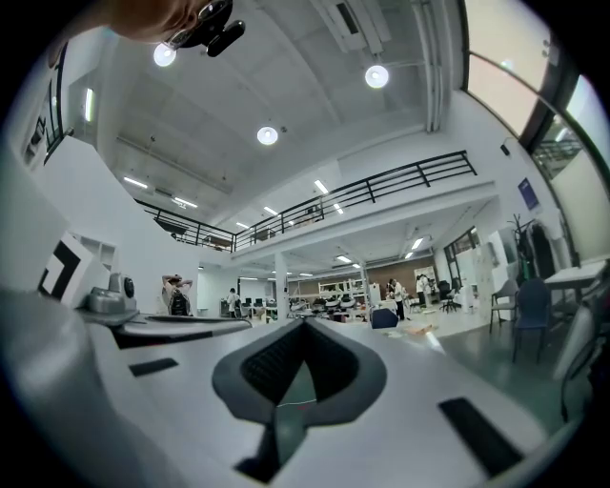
[INFO] the surface at (340, 168) camera depth: 12.8 feet
[INFO] the surface at (313, 185) z-depth: 16.2 feet
[INFO] the surface at (246, 129) distance from lens: 10.9 feet
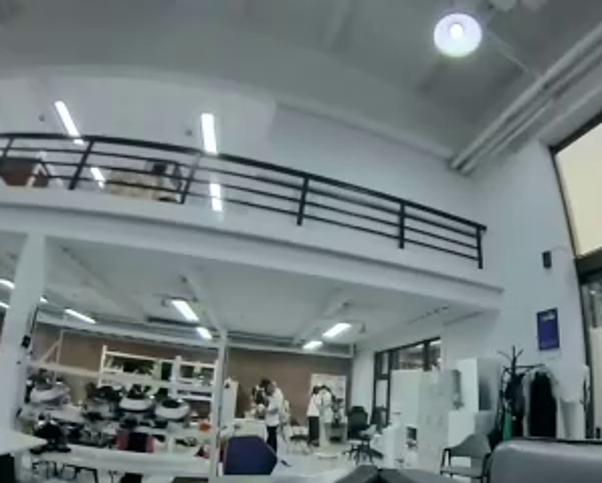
[INFO] the surface at (259, 259) camera depth: 9.9 feet
[INFO] the surface at (425, 413) z-depth: 12.2 feet
[INFO] the surface at (344, 354) distance from lens: 19.8 feet
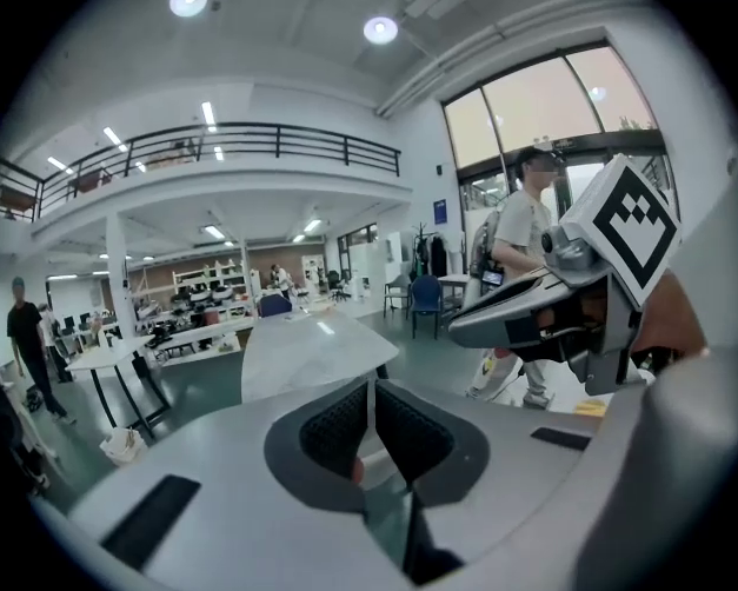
[INFO] the surface at (444, 334) camera depth: 7.9 feet
[INFO] the surface at (421, 132) z-depth: 9.4 feet
[INFO] the surface at (394, 164) distance from lens: 11.3 feet
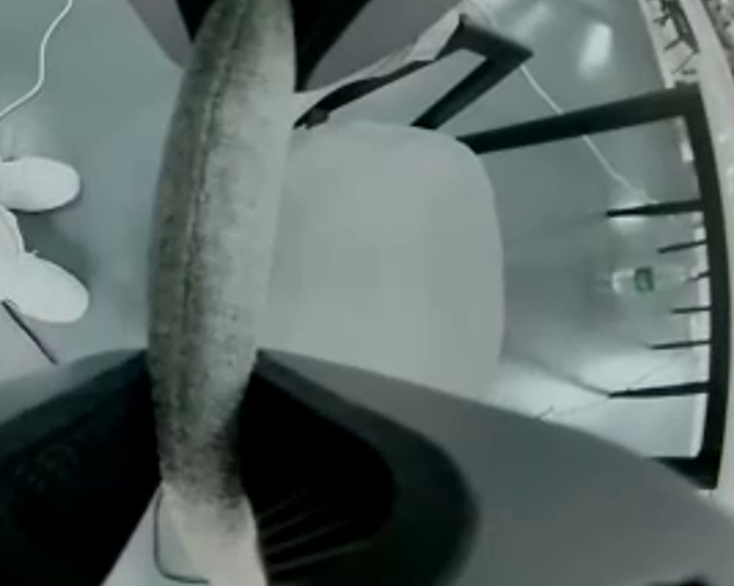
[INFO] the surface at (567, 345) camera depth: 5.3 feet
[INFO] the surface at (515, 171) z-depth: 4.8 feet
[INFO] the surface at (457, 383) distance from lens: 2.0 feet
